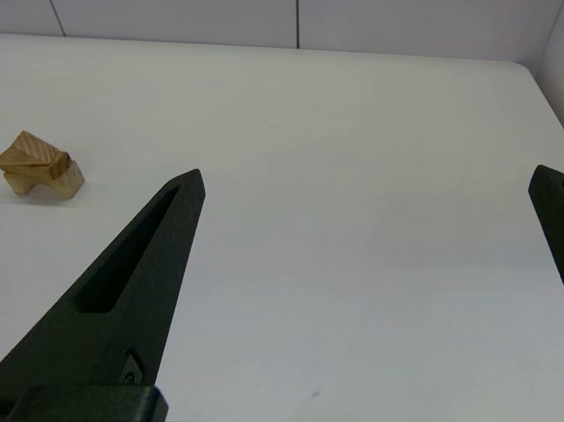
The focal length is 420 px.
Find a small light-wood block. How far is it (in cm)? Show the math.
Pixel: (33, 162)
Opposite edges: (11, 145), (67, 197)
Span in pixels = √((67 - 11)² + (197 - 145)²) = 76 px
Real span ≈ 7.4 cm
Distance from the camera = focal length × real span / span in pixels = 420 × 7.4 / 76 = 40.9 cm
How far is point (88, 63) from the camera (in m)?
0.649
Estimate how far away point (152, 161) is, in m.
0.481
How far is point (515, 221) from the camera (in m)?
0.425
